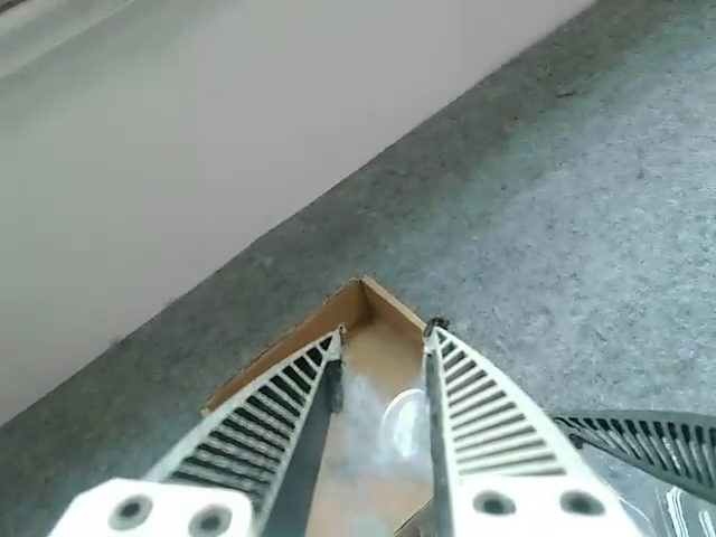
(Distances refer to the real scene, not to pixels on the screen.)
measured distance the spot at (181, 218) to the spot at (150, 385) = 15 cm
the spot at (439, 264) ↔ the spot at (376, 29) distance = 22 cm
the spot at (87, 393) z distance from camera = 45 cm
the spot at (181, 218) to the spot at (660, 231) depth separation = 7 cm
sensor-to-spot at (612, 105) distance = 48 cm
